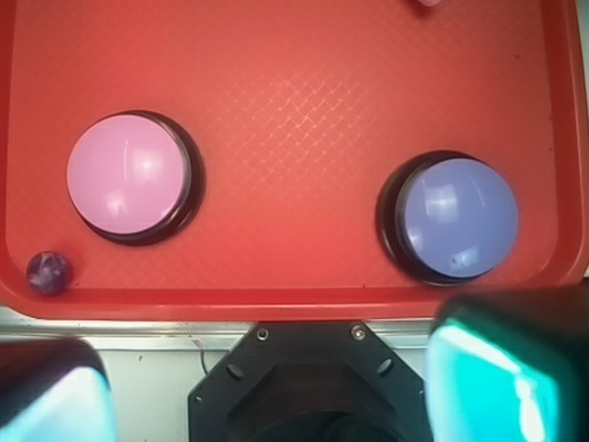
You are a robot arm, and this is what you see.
Please estimate how far the point at [459, 283] lies from the point at [209, 424]. (Unit: inches) Reply in plain English. -> Just about 7.2in.
How far is the point at [481, 3] from where the picture was taken, in inches? Reply in plain English. -> Looks like 11.6in.
How far does the point at [315, 323] sit from the point at [520, 277], in inches? Reply in plain English. -> roughly 5.7in
How far off is the point at [209, 424] from whoever took this picture, in inches? Reply in plain English. -> I'd say 10.6in.
Checking: how far is the point at [459, 283] from my camera right now, in inches? Reply in plain English. -> 11.0in or so.
Checking: how far is the point at [315, 323] from my camera right now, in inches? Reply in plain English. -> Somewhere near 10.7in.
Where along the depth axis is the point at [205, 41], counting from the camera, in inches? Reply in plain English. -> Approximately 11.1in.
Tell me how far into the scene the point at [29, 37] sits, measured from the camera. (Unit: inches) Reply in plain English. -> The point at [29, 37] sits about 10.8in away.
